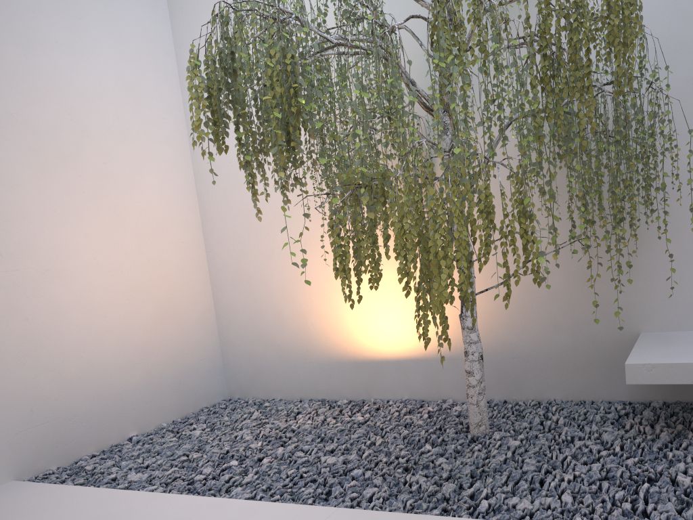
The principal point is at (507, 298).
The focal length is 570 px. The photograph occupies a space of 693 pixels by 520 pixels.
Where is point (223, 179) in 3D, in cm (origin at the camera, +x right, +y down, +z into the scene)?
(-209, -87, 416)

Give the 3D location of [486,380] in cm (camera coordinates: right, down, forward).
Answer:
(-12, 53, 370)

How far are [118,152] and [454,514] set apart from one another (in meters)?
3.30

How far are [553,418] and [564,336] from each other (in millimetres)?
520

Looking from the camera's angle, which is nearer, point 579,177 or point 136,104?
point 579,177

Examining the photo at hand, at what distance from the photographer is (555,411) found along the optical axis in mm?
3401

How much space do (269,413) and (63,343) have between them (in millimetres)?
1275

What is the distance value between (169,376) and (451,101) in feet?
10.8

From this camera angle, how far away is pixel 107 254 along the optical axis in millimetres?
3621

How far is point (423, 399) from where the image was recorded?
388 cm

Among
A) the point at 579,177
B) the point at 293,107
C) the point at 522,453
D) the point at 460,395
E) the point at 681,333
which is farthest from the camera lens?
the point at 460,395

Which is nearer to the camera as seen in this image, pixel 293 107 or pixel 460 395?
pixel 293 107

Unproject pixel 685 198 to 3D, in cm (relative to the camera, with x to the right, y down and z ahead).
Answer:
(97, -55, 313)

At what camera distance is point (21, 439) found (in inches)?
123

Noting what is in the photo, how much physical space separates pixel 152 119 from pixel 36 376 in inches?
72.6

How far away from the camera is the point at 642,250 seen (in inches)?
128

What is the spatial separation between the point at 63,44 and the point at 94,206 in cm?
97

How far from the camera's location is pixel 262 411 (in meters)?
4.02

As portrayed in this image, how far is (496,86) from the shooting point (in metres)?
2.17

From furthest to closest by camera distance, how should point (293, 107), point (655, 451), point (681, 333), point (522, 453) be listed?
1. point (681, 333)
2. point (522, 453)
3. point (655, 451)
4. point (293, 107)

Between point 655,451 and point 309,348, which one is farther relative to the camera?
point 309,348

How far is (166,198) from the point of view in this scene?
4.03 meters

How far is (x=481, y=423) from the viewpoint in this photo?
3.10 meters
